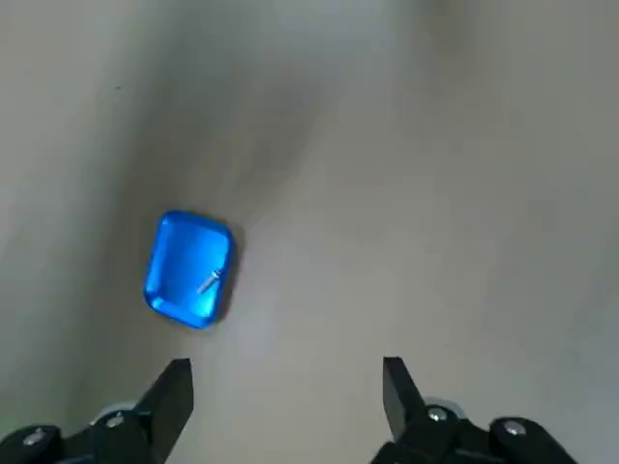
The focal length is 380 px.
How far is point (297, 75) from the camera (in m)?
0.352
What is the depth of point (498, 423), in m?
0.095
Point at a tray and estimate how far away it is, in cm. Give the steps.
Pixel: (191, 270)
Opposite edges: (175, 320), (204, 215)
Span in the image = √((204 - 175)² + (320 - 215)²) = 109 px
True span ≈ 11.1 cm
Depth = focal length × true span / span in the image = 380 × 11.1 / 109 = 38.7 cm
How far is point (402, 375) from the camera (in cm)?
12.4
